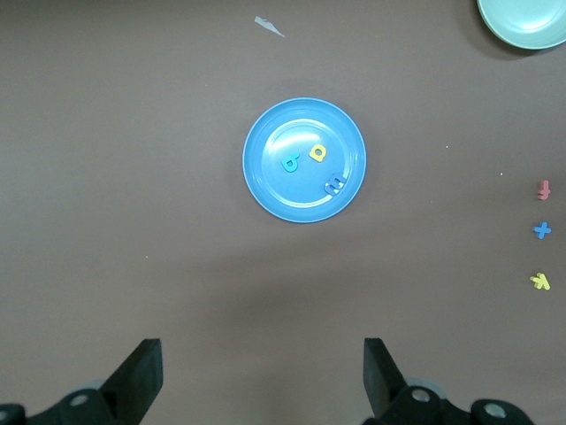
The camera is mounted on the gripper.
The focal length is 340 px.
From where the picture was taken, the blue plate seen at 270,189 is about 0.565 m away.
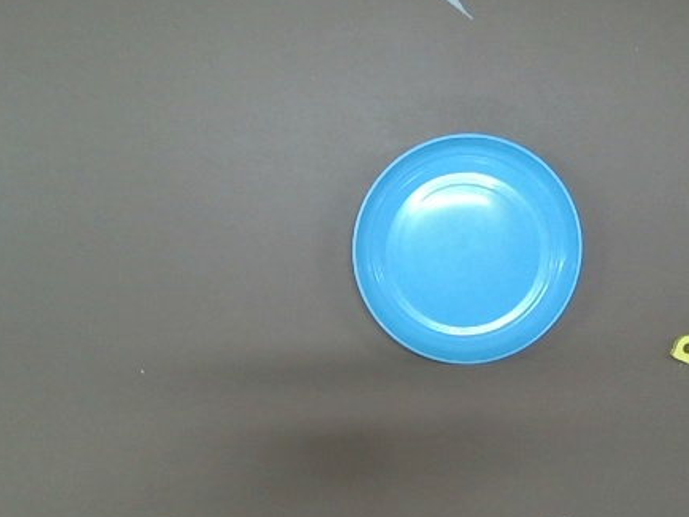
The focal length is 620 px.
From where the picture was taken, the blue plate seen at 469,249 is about 0.539 m away.
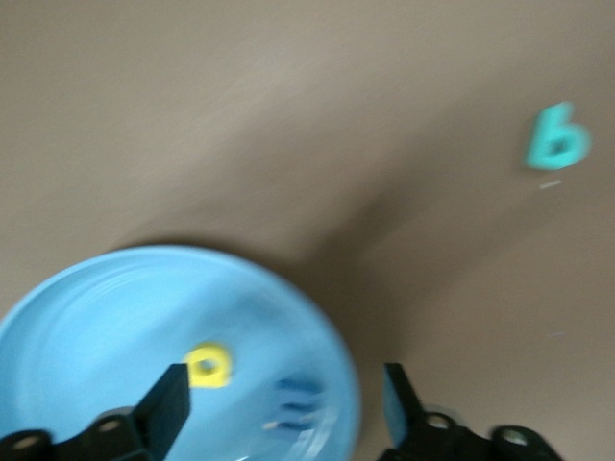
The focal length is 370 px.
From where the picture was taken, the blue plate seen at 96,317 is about 0.201 m away.
